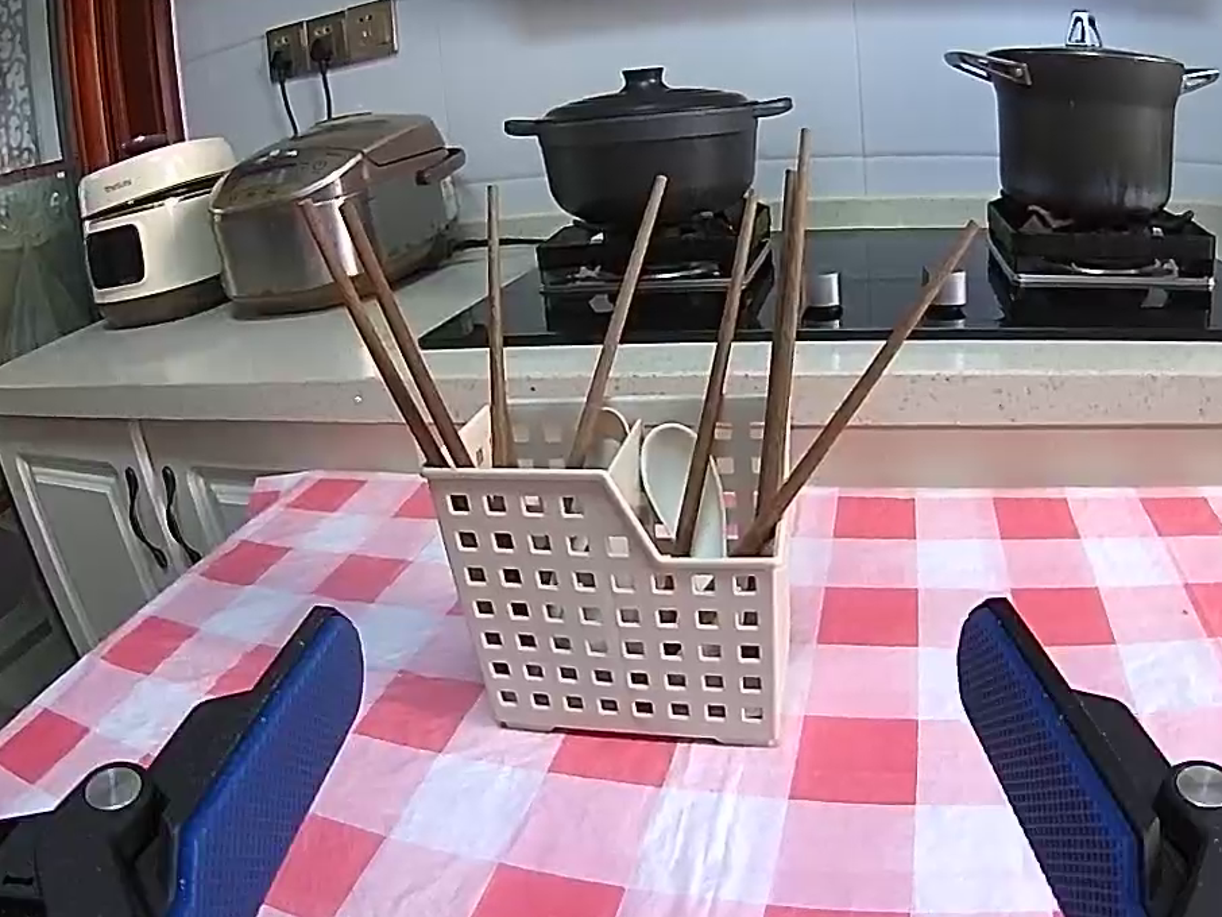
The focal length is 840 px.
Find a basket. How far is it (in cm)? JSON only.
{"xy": [594, 629], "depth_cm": 35.4}
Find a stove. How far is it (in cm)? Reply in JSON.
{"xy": [1036, 282], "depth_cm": 71.5}
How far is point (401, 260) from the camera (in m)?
0.981
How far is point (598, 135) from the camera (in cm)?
77.0
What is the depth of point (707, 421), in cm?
37.8
